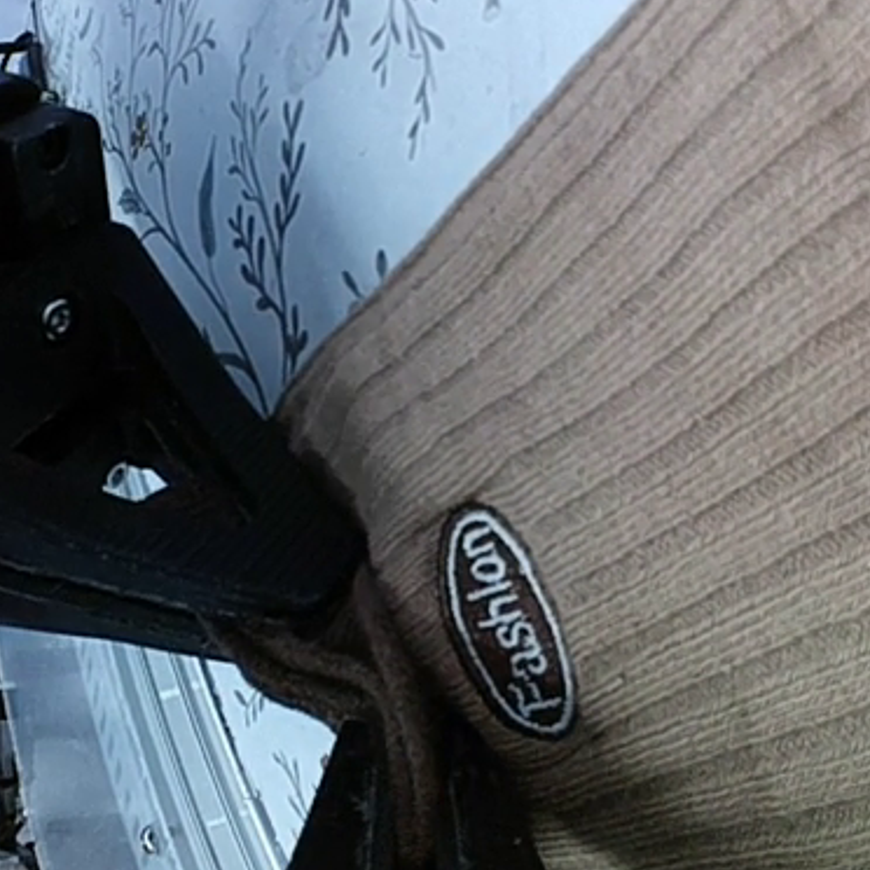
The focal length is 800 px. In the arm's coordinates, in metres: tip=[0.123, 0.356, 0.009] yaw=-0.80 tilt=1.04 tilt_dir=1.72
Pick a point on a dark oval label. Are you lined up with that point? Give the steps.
Dark oval label: pixel (499, 613)
Going straight down, the gripper lands at: (435, 744)
Error right in the image ~ 0.015 m
Error up in the image ~ 0.021 m
Image right, in the arm's axes = (cos(yaw), sin(yaw)) = (cos(-0.80), sin(-0.80)) = (0.697, -0.717)
Image up, in the arm's axes = (-sin(yaw), cos(yaw)) = (0.717, 0.697)
Move = error right * image right + error up * image up = 0.015 * (0.697, -0.717) + 0.021 * (0.717, 0.697) = (0.026, 0.004) m
Target = tip + move = (0.123, 0.356) + (0.026, 0.004) = (0.149, 0.360) m
Length of the move = sqrt(0.026**2 + 0.004**2) = 0.026 m
Lined up (within 0.02 m)? 0.026 >= 0.02, so no
